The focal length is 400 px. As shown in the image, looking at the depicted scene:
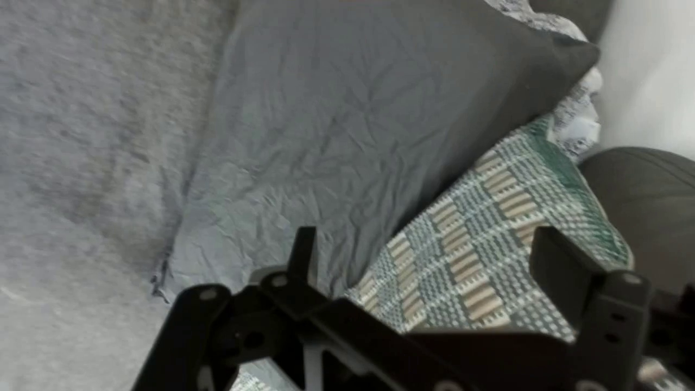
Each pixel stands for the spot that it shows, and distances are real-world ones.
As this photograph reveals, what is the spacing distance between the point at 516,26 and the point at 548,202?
0.618 ft

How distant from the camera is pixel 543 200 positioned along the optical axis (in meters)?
0.34

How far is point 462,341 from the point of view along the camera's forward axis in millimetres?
93

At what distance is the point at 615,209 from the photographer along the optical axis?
390mm

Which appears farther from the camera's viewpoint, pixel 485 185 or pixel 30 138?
pixel 30 138

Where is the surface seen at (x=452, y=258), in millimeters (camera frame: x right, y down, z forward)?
(94, 56, 368)

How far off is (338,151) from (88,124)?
444 millimetres

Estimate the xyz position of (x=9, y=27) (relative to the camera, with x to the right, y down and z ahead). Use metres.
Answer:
(-0.469, -0.235, 0.549)

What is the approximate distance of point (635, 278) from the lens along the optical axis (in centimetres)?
11.5

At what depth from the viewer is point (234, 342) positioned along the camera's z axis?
11.1 centimetres

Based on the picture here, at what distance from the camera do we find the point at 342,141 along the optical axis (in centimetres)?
45.9

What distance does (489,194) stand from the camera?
15.04 inches

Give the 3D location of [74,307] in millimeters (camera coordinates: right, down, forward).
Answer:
(-599, 238, 866)

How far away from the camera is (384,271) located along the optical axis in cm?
43.7

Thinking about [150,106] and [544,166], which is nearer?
[544,166]

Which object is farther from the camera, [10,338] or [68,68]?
[10,338]

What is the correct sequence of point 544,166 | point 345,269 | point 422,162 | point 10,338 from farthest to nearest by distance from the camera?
point 10,338, point 345,269, point 422,162, point 544,166

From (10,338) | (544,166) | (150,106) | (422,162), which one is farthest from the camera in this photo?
(10,338)

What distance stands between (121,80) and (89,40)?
63mm

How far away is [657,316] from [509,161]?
30.0 centimetres

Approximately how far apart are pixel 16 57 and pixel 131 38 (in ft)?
0.56

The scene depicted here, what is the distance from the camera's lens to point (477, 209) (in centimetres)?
38.0

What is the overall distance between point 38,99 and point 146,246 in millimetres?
312
